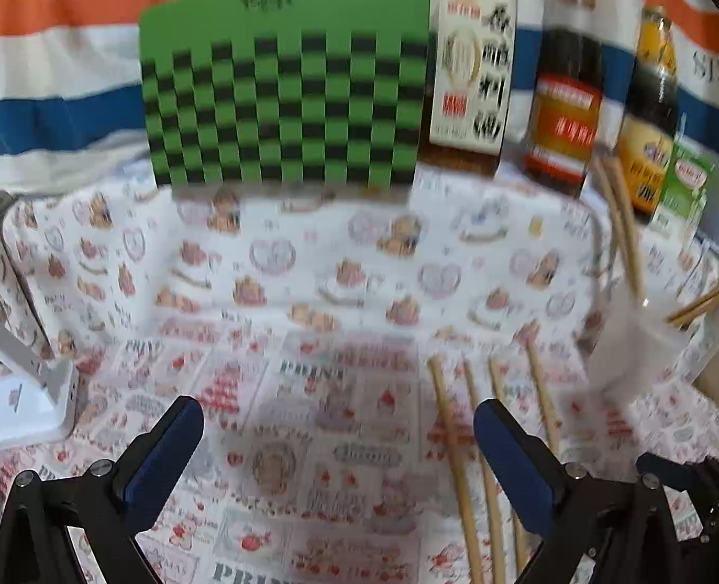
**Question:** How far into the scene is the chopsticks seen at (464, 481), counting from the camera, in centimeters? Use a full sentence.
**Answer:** Measured from the camera, the chopsticks seen at (464, 481) is 17.7cm away.

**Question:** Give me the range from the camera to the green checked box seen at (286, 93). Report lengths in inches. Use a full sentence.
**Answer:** The green checked box seen at (286, 93) has a depth from the camera of 6.0in.

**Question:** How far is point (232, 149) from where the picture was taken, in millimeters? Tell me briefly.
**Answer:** Point (232, 149) is at a depth of 172mm.

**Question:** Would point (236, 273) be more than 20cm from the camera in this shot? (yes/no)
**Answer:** yes

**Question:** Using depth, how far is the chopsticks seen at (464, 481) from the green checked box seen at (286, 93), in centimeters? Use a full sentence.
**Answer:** A string stretched from the chopsticks seen at (464, 481) to the green checked box seen at (286, 93) would measure 26.0cm.

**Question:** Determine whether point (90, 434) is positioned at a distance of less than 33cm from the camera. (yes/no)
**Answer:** yes

